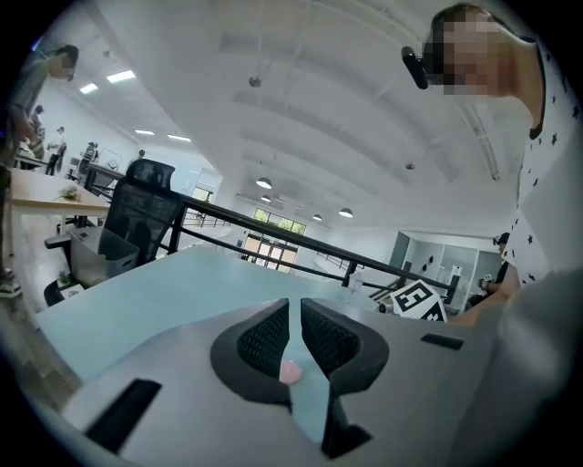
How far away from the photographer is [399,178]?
3520 mm

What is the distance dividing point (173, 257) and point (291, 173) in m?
5.689

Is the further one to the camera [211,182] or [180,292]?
[211,182]

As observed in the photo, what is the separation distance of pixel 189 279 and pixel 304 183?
6147mm

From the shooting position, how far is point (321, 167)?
451.6 cm

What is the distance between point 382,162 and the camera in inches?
128.83

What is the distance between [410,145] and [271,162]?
4.579 metres

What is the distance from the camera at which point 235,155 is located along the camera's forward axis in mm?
4545

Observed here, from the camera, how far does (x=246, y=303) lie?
0.410 m

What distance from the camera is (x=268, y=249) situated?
26.362ft

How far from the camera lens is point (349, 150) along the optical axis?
3.334 metres

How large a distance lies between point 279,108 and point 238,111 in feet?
3.971

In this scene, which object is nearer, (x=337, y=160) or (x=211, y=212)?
(x=211, y=212)

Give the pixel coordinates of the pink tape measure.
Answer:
(290, 370)

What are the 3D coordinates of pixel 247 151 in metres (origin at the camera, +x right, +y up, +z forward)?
(-1.748, 3.113, 4.751)

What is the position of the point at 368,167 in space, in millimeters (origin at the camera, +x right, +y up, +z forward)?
(2309, 1984, 3674)

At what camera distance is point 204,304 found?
318 millimetres

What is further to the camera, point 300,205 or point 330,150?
point 300,205
